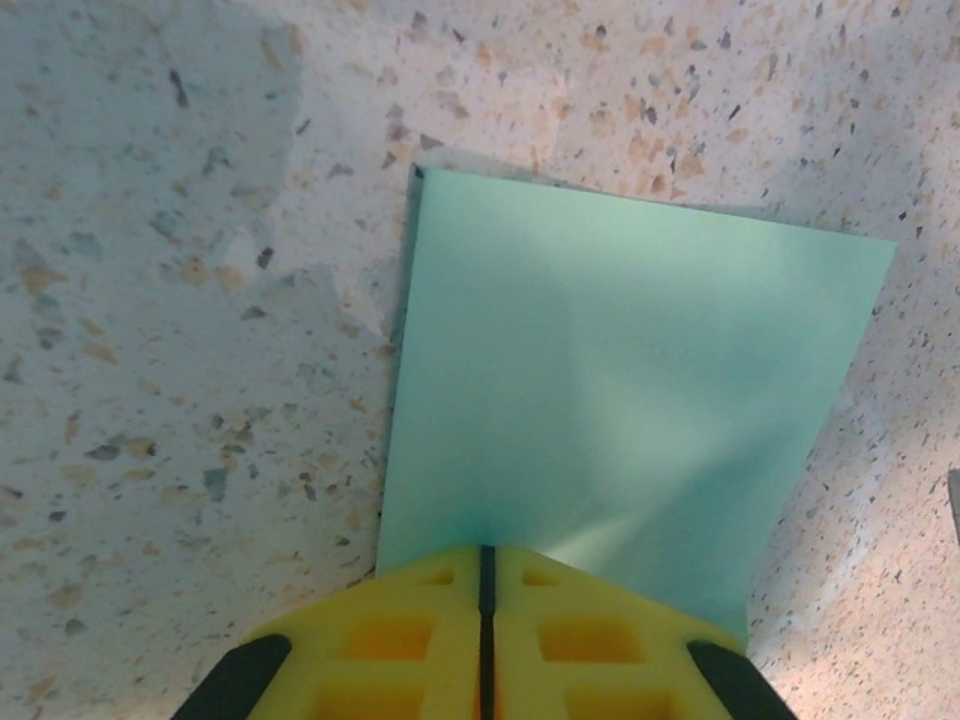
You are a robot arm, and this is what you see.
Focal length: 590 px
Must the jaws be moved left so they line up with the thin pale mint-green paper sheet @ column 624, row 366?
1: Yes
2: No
2: No

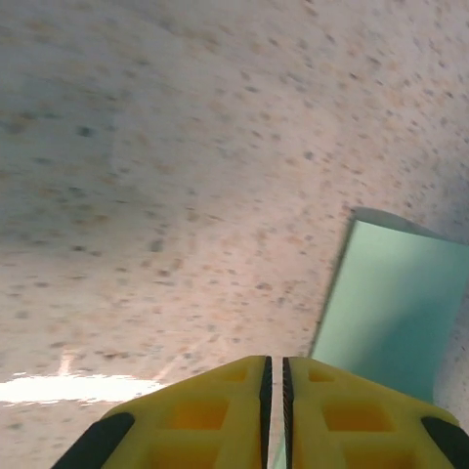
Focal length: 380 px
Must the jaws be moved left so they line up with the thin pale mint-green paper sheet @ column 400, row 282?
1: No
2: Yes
1: No

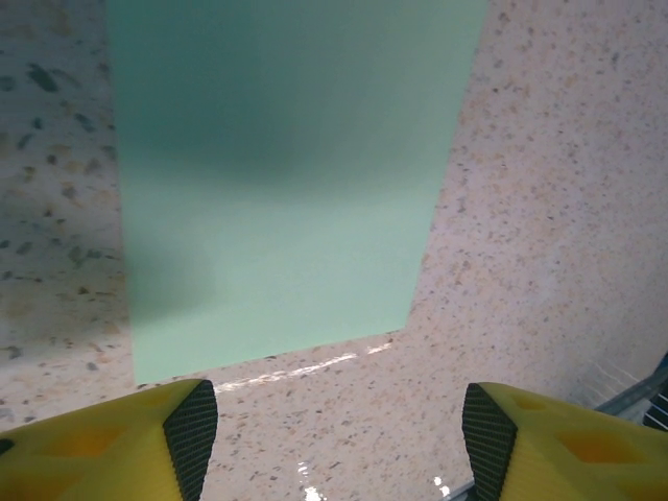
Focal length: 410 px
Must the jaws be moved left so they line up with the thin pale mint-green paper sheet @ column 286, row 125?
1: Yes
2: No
1: Yes

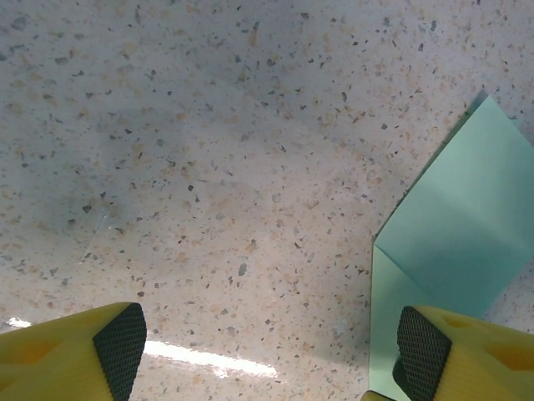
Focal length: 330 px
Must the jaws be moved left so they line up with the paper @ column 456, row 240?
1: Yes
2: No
2: No

